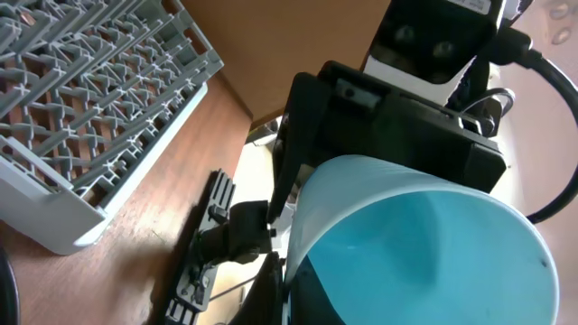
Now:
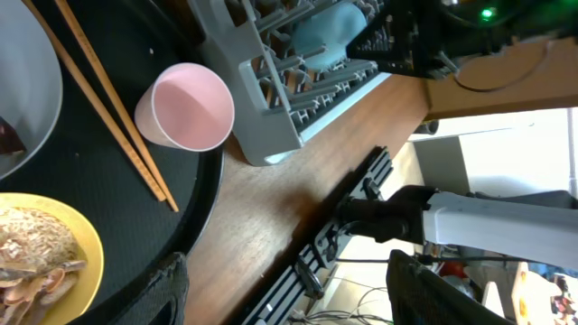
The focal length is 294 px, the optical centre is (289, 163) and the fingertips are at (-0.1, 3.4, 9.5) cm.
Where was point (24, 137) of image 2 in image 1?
out of view
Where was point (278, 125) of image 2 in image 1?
[67, 206]
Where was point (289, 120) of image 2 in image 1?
[77, 197]
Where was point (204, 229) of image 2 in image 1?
out of view
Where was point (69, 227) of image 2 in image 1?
out of view
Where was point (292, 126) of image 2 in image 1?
[83, 202]
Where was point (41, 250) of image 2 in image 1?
out of view
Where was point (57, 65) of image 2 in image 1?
out of view
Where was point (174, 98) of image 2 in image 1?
out of view
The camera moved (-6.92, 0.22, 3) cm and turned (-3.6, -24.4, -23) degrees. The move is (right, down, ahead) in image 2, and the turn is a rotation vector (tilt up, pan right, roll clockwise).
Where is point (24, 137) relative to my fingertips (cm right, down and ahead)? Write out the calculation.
In image 1: out of view, so can't triangulate
Depth ≈ 23.6 cm
Right of the camera ≈ -21.6 cm
Down from the camera ≈ -2.1 cm
From the fingertips = (right, down, depth) − fingertips = (-21.6, -2.1, 23.6) − (-0.1, 3.4, 9.5) = (-21.5, -5.5, 14.1) cm
Between the fingers? no
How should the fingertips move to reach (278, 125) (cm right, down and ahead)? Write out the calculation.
In image 1: (67, 206)
Lens distortion: small
Corrected for the turn = (67, 206) rotated by (3.6, 24.4, 23) degrees = (224, 130)
Disparity in x = 224 − 278 = -54 px
Pixels from centre = 224 − 289 = -65 px
Depth = (focal length × move right − pixels from centre × move ahead) / disparity = (294 × (-6.92) − (-65) × 3) / (-54) = (-2034.48 − (-195)) / (-54) = -1839.48 / (-54) = 34.1 cm
Right of the camera = (x − centre x) × depth / focal length = (278 − 289) × 34.1 / 294 = -1.3 cm
Down from the camera = (y − centre y) × depth / focal length = (125 − 163) × 34.1 / 294 = -4.4 cm
From the fingertips = (right, down, depth) − fingertips = (-1.3, -4.4, 34.1) − (-0.1, 3.4, 9.5) = (-1.2, -7.8, 24.6) cm
Between the fingers? no
